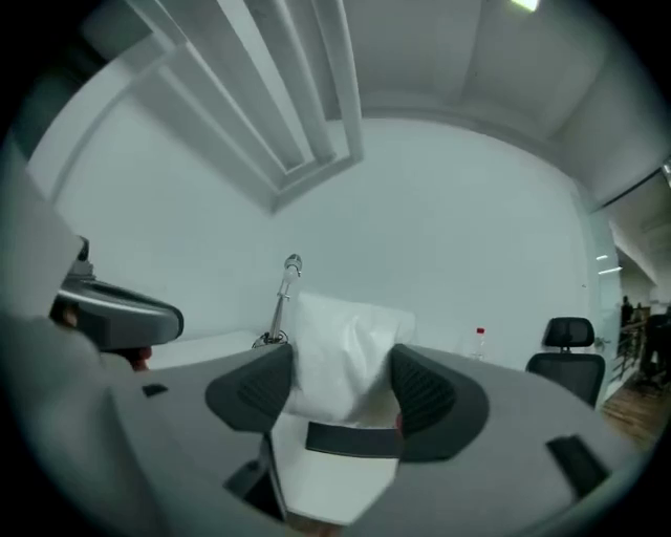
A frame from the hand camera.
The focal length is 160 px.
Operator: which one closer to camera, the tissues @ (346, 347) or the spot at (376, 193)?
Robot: the tissues @ (346, 347)
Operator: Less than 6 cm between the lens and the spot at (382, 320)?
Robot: nope
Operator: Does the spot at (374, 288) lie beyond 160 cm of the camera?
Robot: nope
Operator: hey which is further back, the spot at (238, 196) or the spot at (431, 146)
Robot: the spot at (431, 146)
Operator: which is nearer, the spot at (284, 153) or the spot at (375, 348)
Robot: the spot at (375, 348)
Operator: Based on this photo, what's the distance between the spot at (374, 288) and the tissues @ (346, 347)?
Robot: 64 cm
